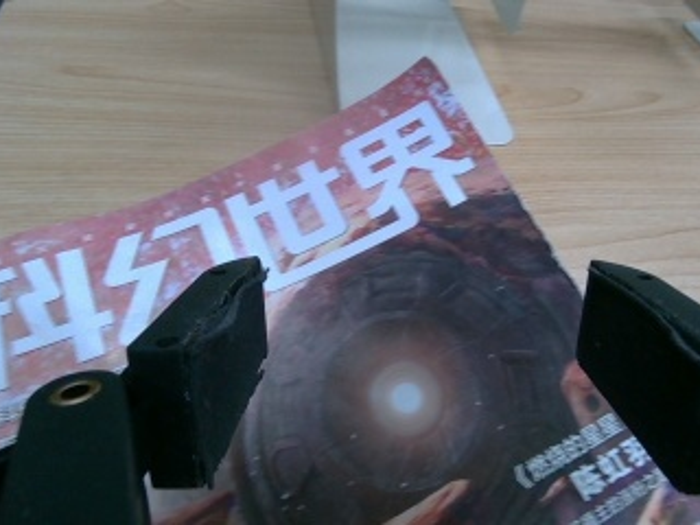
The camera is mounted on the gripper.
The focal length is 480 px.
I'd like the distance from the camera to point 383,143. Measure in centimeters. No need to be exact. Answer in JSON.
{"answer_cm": 17}

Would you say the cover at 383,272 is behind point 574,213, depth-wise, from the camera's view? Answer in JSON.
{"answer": false}

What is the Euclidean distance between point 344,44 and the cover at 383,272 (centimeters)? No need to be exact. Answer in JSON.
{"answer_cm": 15}

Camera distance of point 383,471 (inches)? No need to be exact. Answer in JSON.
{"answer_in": 5}

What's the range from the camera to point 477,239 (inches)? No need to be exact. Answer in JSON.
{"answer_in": 6}

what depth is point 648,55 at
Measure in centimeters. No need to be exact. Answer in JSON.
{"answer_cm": 28}

